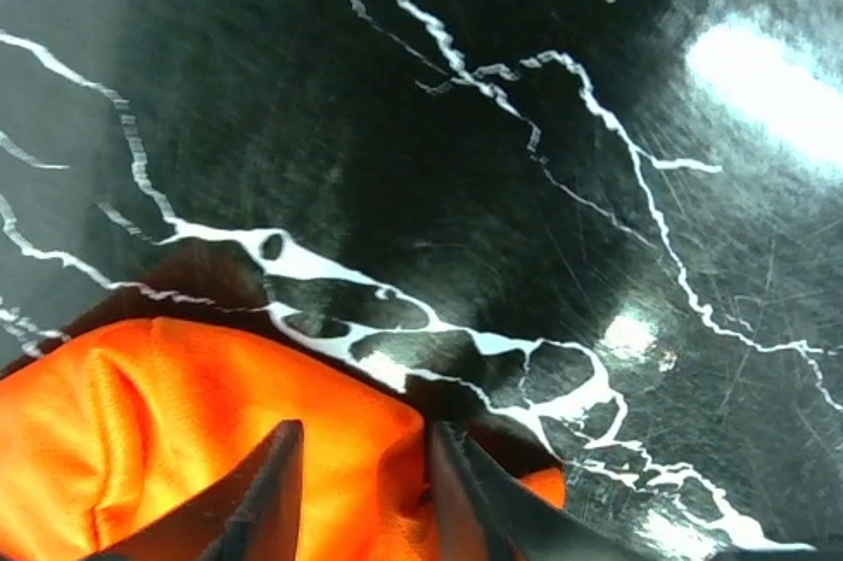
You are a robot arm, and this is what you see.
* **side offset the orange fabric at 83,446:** 6.5 cm left.
